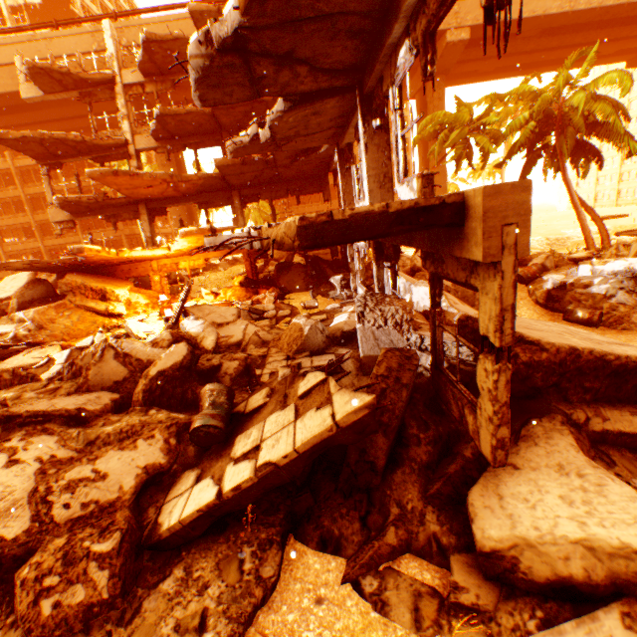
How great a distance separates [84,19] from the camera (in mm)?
21453

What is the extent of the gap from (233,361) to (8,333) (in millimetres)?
11699

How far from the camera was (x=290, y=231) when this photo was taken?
11.1ft

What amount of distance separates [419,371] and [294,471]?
3.40 metres

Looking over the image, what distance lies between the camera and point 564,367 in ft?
14.3

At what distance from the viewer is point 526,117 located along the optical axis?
2086 centimetres

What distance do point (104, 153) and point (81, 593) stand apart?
1970 centimetres

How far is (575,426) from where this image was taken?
4.27 metres

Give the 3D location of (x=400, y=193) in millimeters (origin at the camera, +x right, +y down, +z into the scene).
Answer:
(1443, -2195, 5598)

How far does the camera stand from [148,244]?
1712 centimetres

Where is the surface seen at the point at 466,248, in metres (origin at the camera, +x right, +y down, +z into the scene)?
(1.52, -0.72, 3.28)

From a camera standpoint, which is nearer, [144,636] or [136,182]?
[144,636]

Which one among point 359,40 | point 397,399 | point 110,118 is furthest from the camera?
point 110,118

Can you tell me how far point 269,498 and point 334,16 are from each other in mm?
6924

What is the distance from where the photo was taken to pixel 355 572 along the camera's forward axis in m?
3.74

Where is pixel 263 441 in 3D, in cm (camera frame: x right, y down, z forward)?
(-72, 159, 413)

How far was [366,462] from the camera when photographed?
4473mm

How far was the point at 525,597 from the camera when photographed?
3.15 meters

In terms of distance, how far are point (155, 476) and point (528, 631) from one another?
15.1ft

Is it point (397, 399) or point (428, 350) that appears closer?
point (397, 399)

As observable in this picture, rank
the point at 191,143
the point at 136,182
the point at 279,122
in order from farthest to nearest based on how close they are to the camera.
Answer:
the point at 191,143, the point at 136,182, the point at 279,122

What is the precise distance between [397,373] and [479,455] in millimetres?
1620

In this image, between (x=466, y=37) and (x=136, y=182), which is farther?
(x=466, y=37)
